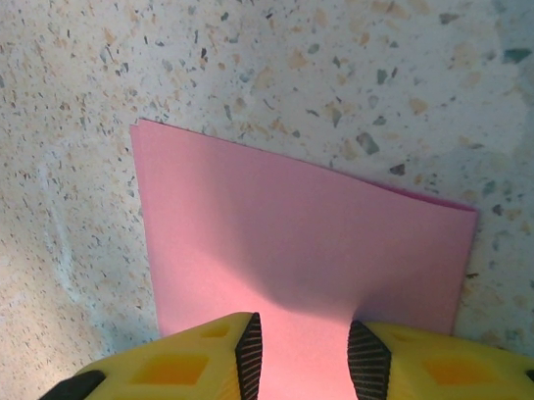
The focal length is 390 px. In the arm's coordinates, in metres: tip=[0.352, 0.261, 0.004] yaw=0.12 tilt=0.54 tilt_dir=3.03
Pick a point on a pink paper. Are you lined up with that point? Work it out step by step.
Pink paper: at (305, 245)
Spot straight below the gripper: (320, 323)
Gap right in the image ≈ -0.004 m
Gap up in the image ≈ 0.021 m
Image right, in the arm's axes = (cos(yaw), sin(yaw)) = (cos(0.12), sin(0.12)) = (0.993, 0.120)
Image up, in the arm's axes = (-sin(yaw), cos(yaw)) = (-0.120, 0.993)
Move = gap right · image right + gap up · image up = -0.004 · (0.993, 0.120) + 0.021 · (-0.120, 0.993) = (-0.006, 0.020) m
Target = tip + move = (0.352, 0.261) + (-0.006, 0.020) = (0.346, 0.281) m
Length of the move = √((-0.006)² + 0.020²) = 0.021 m
Lined up (within 0.02 m)? 0.021 ≥ 0.02, so no
